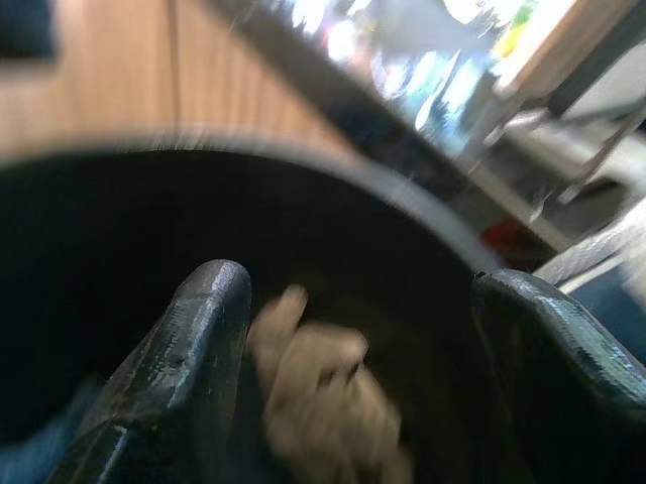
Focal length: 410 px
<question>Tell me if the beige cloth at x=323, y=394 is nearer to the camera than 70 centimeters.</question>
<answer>Yes.</answer>
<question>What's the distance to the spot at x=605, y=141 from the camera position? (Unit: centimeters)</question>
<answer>40.9 centimeters.</answer>
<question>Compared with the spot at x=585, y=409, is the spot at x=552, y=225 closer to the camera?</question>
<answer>No.</answer>
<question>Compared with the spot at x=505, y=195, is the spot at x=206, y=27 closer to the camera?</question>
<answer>No.</answer>
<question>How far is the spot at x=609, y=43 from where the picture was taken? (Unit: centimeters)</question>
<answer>31.4 centimeters.</answer>
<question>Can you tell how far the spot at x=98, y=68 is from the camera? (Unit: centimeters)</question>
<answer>102.1 centimeters.</answer>
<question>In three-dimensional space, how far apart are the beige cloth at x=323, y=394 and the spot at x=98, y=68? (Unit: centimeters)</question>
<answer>106.0 centimeters.</answer>
